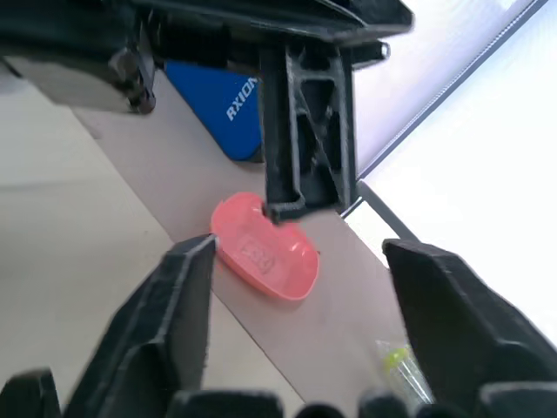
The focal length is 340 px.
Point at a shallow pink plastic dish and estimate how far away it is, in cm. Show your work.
Location: (265, 250)
Endpoints: (214, 210), (313, 285)
Span in the image = √((313 - 214)² + (285 - 210)²) = 124 px
Physical span ≈ 15.2 cm
Distance from the camera = focal length · physical span / span in the image = 340 · 15.2 / 124 = 41.7 cm
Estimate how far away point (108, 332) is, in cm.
6.3
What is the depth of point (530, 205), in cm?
76.1
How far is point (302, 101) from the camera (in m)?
0.087
